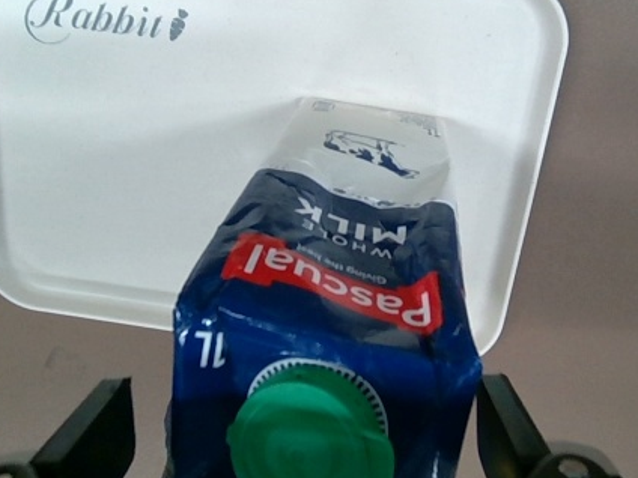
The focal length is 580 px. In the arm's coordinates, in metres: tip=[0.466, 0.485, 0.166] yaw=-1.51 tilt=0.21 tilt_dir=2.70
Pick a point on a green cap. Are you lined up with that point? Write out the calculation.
Green cap: pixel (312, 453)
Going straight down, the gripper lands at: (305, 385)
Error right in the picture ≈ 0.009 m
Error up in the picture ≈ 0.016 m (as if seen from straight overhead; perspective puts the point's pixel below the landing spot)
Picture right, in the arm's axes = (cos(yaw), sin(yaw)) = (cos(-1.51), sin(-1.51)) = (0.061, -0.998)
Picture up, in the arm's axes = (-sin(yaw), cos(yaw)) = (0.998, 0.061)
Move = error right · picture right + error up · picture up = 0.009 · (0.061, -0.998) + 0.016 · (0.998, 0.061) = (0.017, -0.008) m
New position = tip + move = (0.466, 0.485) + (0.017, -0.008) = (0.483, 0.477) m
Distance to move = √(0.017² + (-0.008)²) = 0.019 m
Lined up (within 0.02 m)? 0.019 < 0.02, so yes
